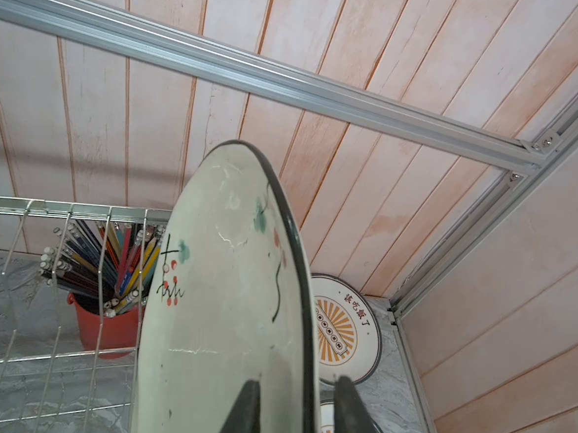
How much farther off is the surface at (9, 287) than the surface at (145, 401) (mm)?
288

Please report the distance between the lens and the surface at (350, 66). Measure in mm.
397

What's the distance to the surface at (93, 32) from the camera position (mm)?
321

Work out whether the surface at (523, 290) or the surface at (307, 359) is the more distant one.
surface at (523, 290)

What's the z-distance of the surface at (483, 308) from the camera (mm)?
555

